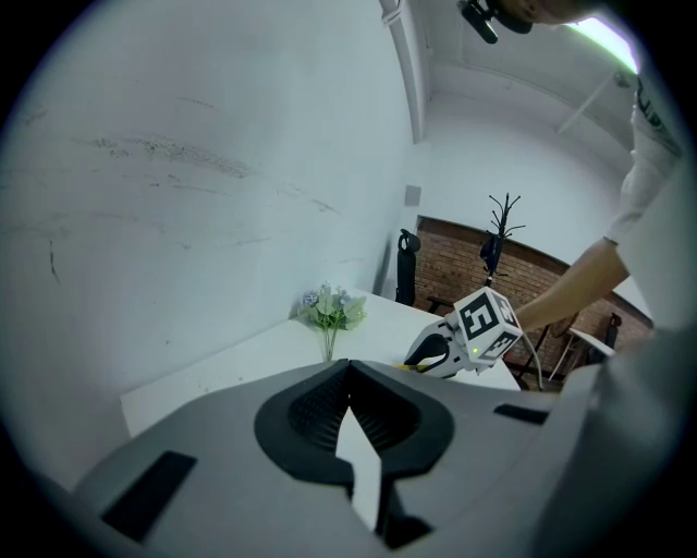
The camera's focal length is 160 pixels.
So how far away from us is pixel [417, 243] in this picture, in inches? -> 51.3
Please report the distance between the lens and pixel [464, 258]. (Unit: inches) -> 65.3
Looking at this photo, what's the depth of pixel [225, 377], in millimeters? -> 188
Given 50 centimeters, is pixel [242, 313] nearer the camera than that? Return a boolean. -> True
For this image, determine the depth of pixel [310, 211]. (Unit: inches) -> 14.4
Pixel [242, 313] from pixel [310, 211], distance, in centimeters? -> 26.4
